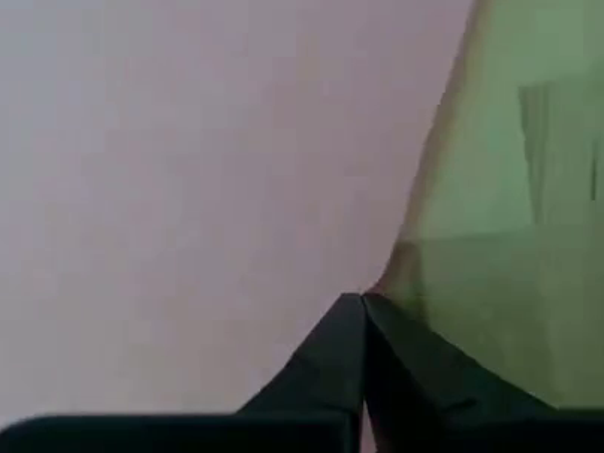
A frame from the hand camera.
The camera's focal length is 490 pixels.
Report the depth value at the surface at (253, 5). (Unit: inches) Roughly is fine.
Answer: roughly 5 in
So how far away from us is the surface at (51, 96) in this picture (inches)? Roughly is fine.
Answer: roughly 7 in
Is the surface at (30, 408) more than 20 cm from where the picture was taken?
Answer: no
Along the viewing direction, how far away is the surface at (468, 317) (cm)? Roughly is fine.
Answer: roughly 10 cm
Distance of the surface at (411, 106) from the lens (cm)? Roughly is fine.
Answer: roughly 12 cm
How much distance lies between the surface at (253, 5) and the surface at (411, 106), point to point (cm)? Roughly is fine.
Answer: roughly 6 cm
